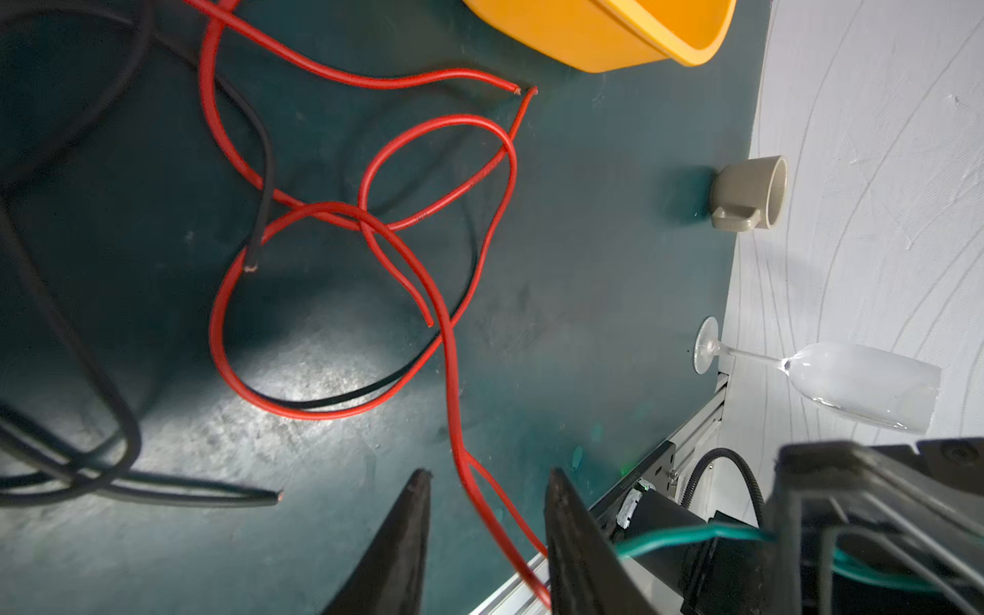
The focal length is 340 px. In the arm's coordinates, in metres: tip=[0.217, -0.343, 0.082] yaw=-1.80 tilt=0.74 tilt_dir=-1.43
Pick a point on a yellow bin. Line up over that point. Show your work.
Yellow bin: pixel (599, 35)
Going straight down, the gripper lands at: (367, 389)
Gap right in the image ≈ 0.089 m
Gap up in the image ≈ 0.139 m
Image right, in the arm's axes = (cos(yaw), sin(yaw)) = (cos(-1.80), sin(-1.80)) = (-0.227, -0.974)
Image up, in the arm's axes = (-sin(yaw), cos(yaw)) = (0.974, -0.227)
Move = gap right * image right + gap up * image up = 0.089 * (-0.227, -0.974) + 0.139 * (0.974, -0.227) = (0.115, -0.118) m
New position = tip + move = (0.217, -0.343) + (0.115, -0.118) = (0.332, -0.461) m
Distance to move = sqrt(0.115^2 + (-0.118)^2) = 0.165 m
Lined up before the move (within 0.02 m)? 0.165 >= 0.02, so no
